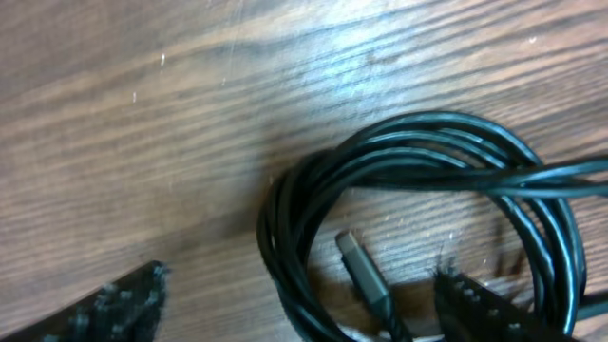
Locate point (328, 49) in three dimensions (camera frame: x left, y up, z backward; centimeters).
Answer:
(-0.9, 4.8, -12.2)

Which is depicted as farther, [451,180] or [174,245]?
[174,245]

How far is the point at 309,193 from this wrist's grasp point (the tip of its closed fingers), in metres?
0.03

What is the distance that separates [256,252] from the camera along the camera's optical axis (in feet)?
0.43

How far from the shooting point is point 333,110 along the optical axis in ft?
0.41

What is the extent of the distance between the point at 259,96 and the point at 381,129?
5.0 centimetres

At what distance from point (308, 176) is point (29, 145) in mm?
121

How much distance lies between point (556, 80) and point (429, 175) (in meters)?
0.07

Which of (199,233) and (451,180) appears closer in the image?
(451,180)

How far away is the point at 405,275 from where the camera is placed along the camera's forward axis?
13.1 centimetres

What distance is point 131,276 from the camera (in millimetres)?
80

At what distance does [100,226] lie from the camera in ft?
0.44

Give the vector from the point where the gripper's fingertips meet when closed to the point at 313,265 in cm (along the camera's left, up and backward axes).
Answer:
(-0.5, -0.7, -3.7)

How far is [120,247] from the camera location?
0.442 feet

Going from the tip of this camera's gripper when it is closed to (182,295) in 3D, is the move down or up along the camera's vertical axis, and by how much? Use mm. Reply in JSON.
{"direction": "down", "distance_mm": 21}

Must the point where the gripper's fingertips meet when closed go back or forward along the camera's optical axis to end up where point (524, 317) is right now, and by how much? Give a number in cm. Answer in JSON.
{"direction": "back", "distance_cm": 3.2}

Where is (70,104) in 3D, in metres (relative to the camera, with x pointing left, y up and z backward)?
(0.098, 0.028, -0.128)

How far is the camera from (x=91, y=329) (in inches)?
2.49

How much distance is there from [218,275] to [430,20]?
0.14 metres

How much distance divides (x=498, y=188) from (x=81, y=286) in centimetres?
17.6

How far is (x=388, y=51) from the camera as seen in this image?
0.399ft

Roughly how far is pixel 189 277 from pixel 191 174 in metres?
0.05

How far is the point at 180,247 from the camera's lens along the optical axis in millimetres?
134

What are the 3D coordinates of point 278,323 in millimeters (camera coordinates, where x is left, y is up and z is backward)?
(11, -67, -136)
